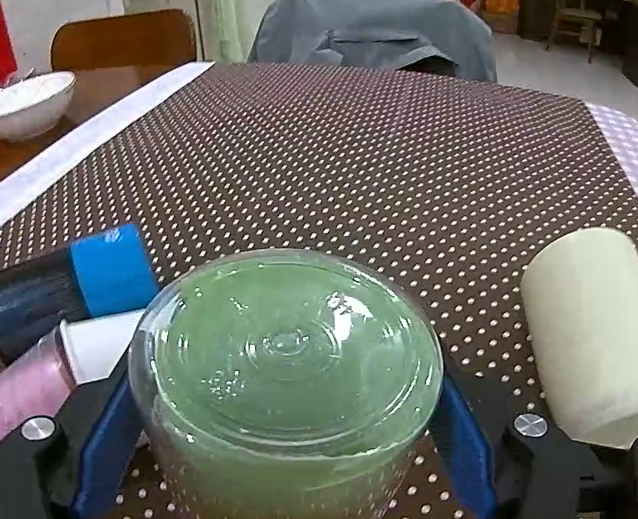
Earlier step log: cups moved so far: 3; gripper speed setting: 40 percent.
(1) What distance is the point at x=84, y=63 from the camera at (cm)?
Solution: Approximately 92.1 centimeters
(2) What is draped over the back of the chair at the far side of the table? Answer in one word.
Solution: Jacket
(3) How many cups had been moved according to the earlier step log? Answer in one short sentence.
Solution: The log says 3 cups had been moved.
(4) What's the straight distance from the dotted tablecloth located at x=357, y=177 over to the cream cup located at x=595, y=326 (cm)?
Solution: Approximately 26.7 centimeters
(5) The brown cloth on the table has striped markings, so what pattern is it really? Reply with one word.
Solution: Dots
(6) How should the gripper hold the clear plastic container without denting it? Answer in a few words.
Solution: Squeeze gently and evenly.
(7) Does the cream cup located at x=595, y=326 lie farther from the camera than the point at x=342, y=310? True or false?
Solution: True
